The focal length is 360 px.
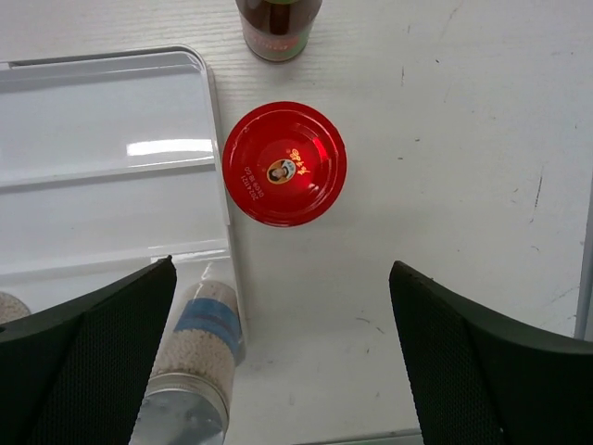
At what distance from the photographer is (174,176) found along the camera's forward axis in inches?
12.29

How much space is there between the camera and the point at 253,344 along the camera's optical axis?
363mm

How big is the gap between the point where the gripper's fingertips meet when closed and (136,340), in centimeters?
6.0

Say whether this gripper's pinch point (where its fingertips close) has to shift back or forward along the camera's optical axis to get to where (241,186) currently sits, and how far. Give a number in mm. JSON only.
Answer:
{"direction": "forward", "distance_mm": 42}

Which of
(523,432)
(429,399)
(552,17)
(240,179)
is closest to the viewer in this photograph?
(523,432)

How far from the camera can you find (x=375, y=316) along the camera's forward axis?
36.6 cm

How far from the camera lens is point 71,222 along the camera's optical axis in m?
0.31

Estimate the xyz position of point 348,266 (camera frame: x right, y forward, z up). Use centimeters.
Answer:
(5.0, 35.0, -3.7)

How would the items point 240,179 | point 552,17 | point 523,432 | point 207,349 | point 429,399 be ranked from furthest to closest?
point 552,17, point 207,349, point 240,179, point 429,399, point 523,432

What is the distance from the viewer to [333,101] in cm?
31.2

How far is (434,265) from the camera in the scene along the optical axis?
35.7cm

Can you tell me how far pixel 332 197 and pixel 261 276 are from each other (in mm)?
170

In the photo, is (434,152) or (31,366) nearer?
(31,366)

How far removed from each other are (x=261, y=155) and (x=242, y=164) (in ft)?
0.04

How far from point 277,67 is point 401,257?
207 millimetres

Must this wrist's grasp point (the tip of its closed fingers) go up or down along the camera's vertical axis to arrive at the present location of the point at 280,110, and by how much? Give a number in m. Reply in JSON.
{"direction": "up", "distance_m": 0.077}

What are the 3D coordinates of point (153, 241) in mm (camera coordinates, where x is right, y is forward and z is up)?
(-129, 324, -12)

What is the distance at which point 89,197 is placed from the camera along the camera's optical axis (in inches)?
12.19

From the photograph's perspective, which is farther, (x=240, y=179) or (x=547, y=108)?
(x=547, y=108)

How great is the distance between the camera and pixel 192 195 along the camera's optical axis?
318mm

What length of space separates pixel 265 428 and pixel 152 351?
31.3 centimetres

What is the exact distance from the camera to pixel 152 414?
196mm

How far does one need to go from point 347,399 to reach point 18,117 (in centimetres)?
40.3

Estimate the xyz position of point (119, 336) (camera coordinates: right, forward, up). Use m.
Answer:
(-0.051, 0.104, -0.031)

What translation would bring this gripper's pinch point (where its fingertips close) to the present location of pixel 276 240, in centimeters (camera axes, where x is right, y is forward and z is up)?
(-1.2, 18.9, 0.5)

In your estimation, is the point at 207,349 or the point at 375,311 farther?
the point at 375,311

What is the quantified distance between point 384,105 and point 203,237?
0.654 ft
